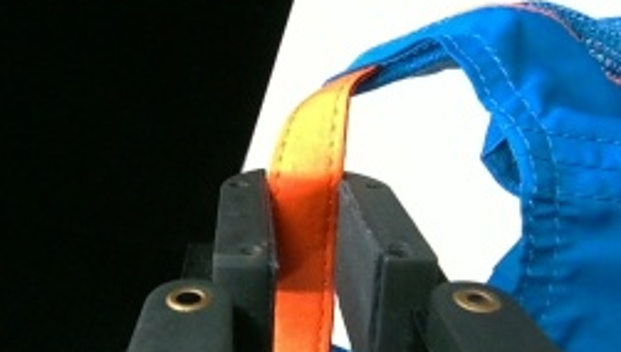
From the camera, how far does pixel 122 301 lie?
1.275m

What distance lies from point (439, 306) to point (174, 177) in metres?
1.303

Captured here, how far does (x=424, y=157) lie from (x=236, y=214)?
0.394 meters

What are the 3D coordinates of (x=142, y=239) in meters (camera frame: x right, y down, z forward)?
(-0.415, 0.155, 1.287)

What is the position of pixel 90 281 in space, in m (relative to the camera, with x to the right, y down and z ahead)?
(-0.517, 0.247, 1.212)

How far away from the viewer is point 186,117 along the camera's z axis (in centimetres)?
133.1

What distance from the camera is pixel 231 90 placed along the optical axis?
4.646ft

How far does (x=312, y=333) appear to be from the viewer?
0.126 metres

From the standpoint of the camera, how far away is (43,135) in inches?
43.13

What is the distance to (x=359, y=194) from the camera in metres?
0.100

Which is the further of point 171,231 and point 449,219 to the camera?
point 171,231

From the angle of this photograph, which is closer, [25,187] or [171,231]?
[25,187]

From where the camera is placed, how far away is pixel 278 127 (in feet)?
2.066

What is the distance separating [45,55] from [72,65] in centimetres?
6.0

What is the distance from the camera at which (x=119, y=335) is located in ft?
4.201

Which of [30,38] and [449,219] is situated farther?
[30,38]

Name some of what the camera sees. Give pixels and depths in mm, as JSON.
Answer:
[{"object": "orange-red strap", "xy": [305, 219], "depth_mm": 118}]

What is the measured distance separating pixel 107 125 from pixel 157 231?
29.4 cm
